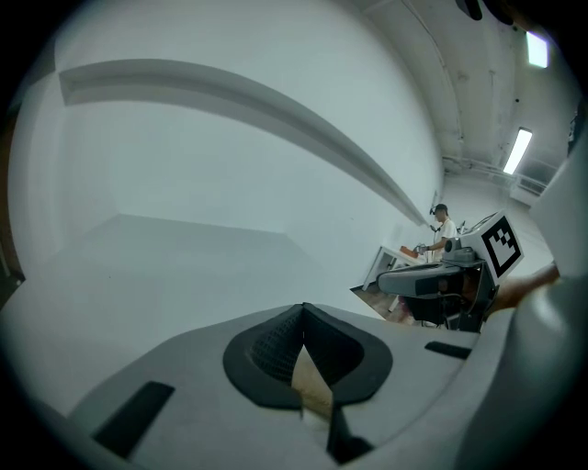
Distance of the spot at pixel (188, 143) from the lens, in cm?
54.3 cm.

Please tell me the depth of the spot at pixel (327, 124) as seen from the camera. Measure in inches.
29.0 in.

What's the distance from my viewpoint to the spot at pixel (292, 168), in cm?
88.4 cm.

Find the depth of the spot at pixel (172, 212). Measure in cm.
62.1 cm.

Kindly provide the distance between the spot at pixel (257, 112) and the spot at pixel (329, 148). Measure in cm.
57.4 cm.

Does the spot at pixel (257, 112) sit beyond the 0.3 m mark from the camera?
Yes.

